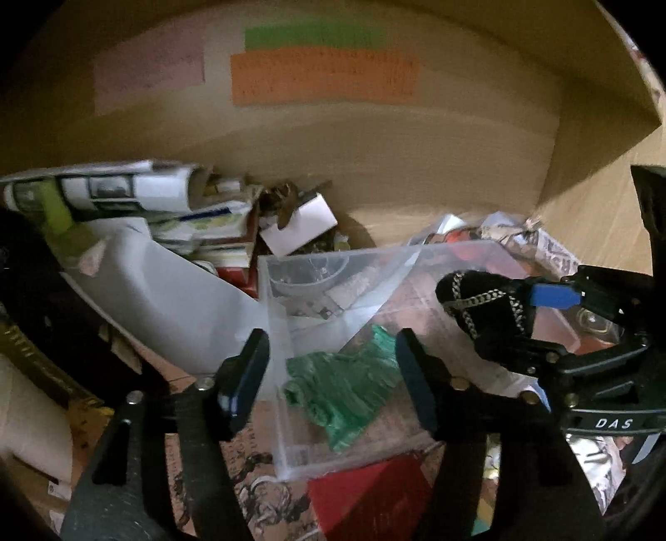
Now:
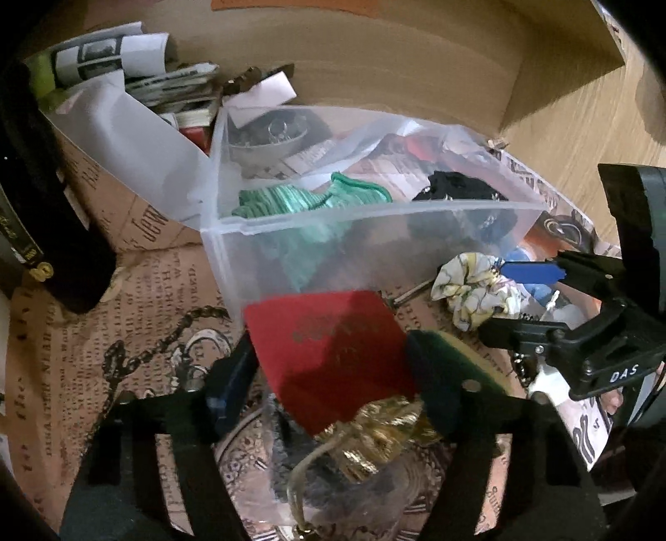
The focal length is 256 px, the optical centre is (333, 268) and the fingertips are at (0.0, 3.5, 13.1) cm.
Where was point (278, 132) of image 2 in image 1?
[320, 265]
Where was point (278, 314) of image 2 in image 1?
[331, 488]
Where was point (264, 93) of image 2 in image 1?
[303, 223]
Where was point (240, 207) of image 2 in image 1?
[289, 379]
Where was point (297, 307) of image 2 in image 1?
[346, 481]
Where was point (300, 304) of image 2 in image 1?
[347, 479]
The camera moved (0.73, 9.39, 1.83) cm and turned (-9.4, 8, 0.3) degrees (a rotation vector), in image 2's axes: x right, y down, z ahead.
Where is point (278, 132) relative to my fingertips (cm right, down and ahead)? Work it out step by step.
In image 1: (320, 265)
Lens distortion: too large to triangulate
Depth by eye ≈ 21.6 cm
Right of the camera ≈ -5.2 cm
Down from the camera ≈ -13.0 cm
From the fingertips = (right, down, depth) - fingertips = (-5.2, -13.0, 21.6) - (0.0, 3.5, 13.1) = (-5.2, -16.5, 8.5) cm
Between the fingers? no
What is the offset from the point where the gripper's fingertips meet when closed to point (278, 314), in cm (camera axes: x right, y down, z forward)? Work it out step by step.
In image 1: (331, 488)
Lens distortion: too large to triangulate
Depth by eye ≈ 11.3 cm
Right of the camera = (x - centre x) × depth / focal length = (278 - 333) × 11.3 / 256 = -2.4 cm
Down from the camera = (y - centre y) × depth / focal length = (314 - 268) × 11.3 / 256 = 2.0 cm
From the fingertips = (right, down, depth) - fingertips = (-2.4, 2.0, 11.3) - (0.0, 3.5, 13.1) = (-2.4, -1.5, -1.8) cm
Between the fingers? maybe
